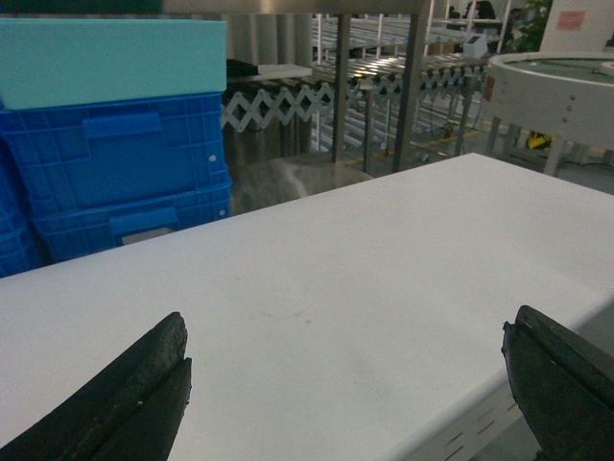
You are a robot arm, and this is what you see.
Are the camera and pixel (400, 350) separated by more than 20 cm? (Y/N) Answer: Y
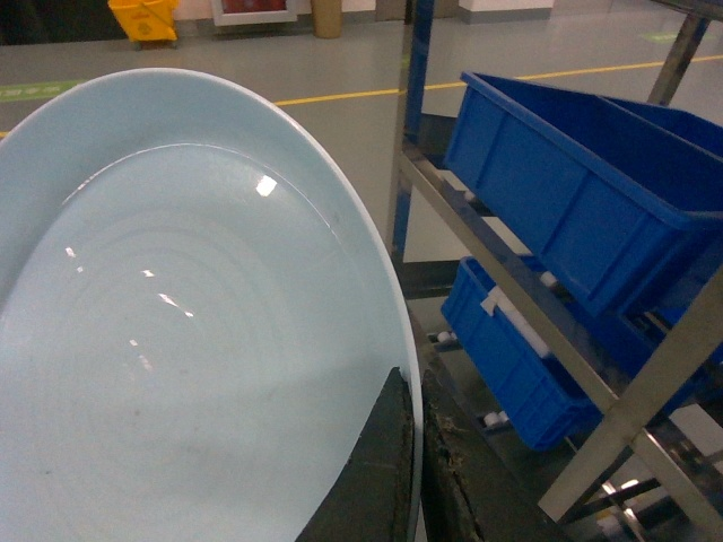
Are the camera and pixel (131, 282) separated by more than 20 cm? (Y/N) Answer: N
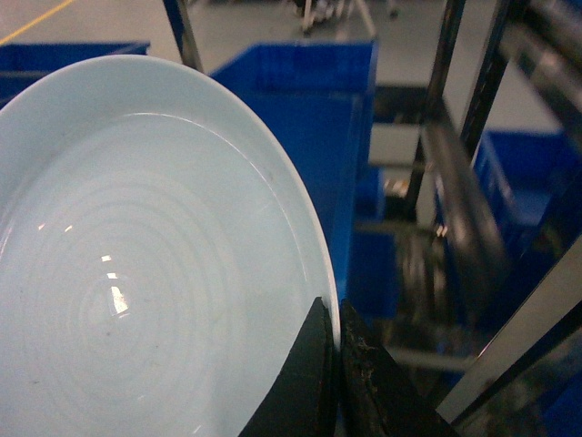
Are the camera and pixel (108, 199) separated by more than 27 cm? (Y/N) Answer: N
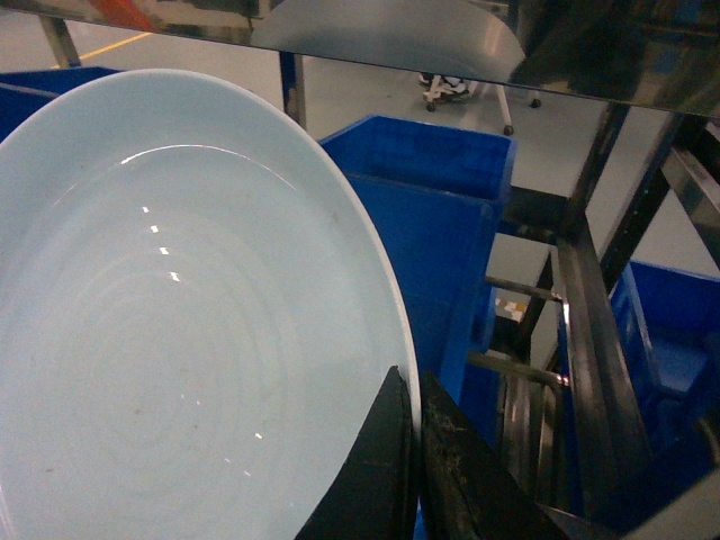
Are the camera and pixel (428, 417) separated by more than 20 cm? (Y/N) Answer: N
